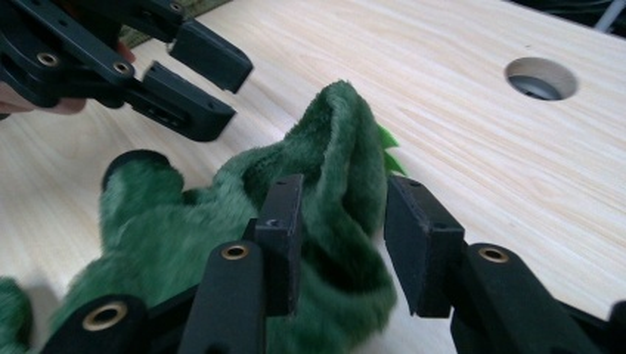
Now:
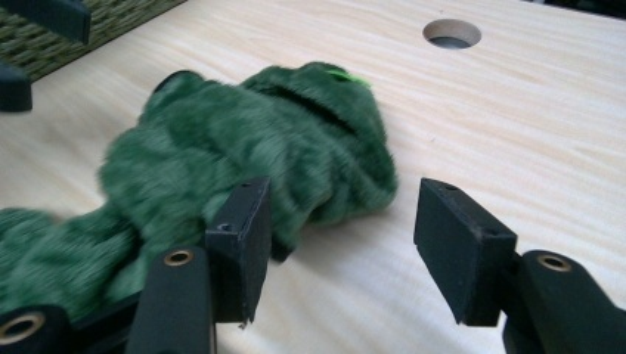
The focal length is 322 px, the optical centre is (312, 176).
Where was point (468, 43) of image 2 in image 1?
[556, 89]
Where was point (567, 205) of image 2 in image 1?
out of view
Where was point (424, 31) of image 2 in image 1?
[506, 71]
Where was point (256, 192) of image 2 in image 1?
on the gripper
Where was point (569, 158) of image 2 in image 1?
out of view
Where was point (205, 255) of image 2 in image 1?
on the gripper
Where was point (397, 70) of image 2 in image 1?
[472, 119]
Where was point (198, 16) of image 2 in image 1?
[245, 20]
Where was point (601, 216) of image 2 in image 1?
out of view
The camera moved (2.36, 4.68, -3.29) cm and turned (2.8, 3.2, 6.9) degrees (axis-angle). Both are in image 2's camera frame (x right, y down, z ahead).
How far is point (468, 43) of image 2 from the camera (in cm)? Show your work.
Same point in image 1: (556, 89)
Lens distortion: small
Without the rotation = (556, 89) rotated by (-2.8, -3.2, -6.9) degrees = (515, 83)
Shift in x = 515 − 468 = 47 px
Pixels from centre = 515 − 312 = 203 px
Depth = (focal length × move right − pixels from centre × move ahead) / shift = (322 × 2.36 − 203 × (-3.29)) / 47 = (759.92 − (-667.87)) / 47 = 1427.79 / 47 = 30.4 cm
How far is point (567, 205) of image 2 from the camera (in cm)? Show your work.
Same point in image 1: out of view, so can't triangulate
Estimated depth ≈ 17.9 cm
